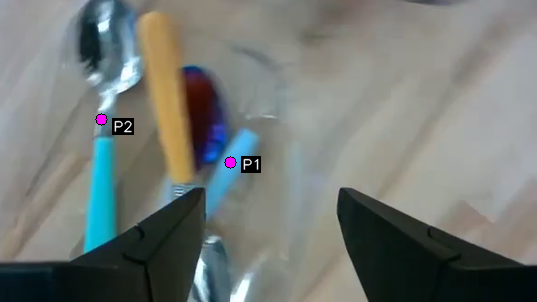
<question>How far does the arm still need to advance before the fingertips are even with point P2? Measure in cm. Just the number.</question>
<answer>9.0</answer>
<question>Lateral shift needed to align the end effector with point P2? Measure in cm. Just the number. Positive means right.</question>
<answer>-10.6</answer>
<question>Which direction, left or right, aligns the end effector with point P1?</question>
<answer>left</answer>
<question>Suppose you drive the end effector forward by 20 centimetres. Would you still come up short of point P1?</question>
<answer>No</answer>
